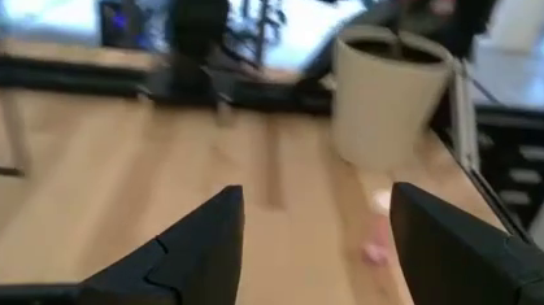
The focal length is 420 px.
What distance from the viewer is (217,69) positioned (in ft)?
1.950

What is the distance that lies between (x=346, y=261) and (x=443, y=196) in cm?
17.2

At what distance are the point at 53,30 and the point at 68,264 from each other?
314.8 centimetres

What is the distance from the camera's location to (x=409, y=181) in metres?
0.497

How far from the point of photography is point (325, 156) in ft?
1.711

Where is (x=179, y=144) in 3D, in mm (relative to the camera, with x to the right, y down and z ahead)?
(-110, -10, 504)

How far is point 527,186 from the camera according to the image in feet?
2.210

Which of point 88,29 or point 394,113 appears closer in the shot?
point 394,113

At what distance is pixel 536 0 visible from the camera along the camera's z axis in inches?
143.05

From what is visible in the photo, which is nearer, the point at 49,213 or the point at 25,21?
the point at 49,213

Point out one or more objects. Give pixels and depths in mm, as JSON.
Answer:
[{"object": "white pot", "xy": [391, 99], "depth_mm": 450}]

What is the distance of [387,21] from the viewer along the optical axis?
1.740 ft

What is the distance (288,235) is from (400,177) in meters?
0.181

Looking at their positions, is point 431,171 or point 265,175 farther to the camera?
point 431,171

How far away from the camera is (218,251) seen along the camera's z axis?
0.079 m

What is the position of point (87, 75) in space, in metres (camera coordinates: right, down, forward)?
(-0.264, -0.110, 0.599)

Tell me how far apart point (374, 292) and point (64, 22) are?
11.204 feet

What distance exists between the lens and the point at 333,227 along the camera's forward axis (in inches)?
16.14
